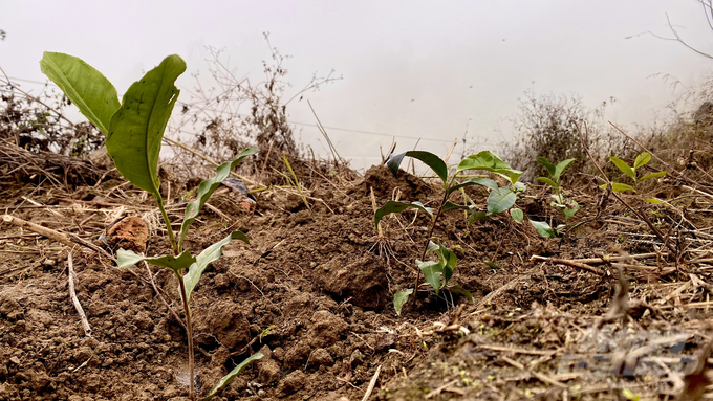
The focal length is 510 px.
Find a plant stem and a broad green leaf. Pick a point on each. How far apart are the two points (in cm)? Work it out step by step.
Plant stem: at (428, 241), depth ≈ 48.4 cm
Broad green leaf: at (144, 124), depth ≈ 33.3 cm
Offset across the image ≈ 22.4 cm
Depth offset = 48.4 − 33.3 = 15.1 cm
Distance = √(offset across the image² + depth offset²) = √(22.4² + 15.1²) = 27.0 cm
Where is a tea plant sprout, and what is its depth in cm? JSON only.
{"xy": [450, 186], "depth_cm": 46.1}
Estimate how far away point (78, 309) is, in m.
0.50
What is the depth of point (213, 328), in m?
0.48
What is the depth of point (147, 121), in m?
0.33
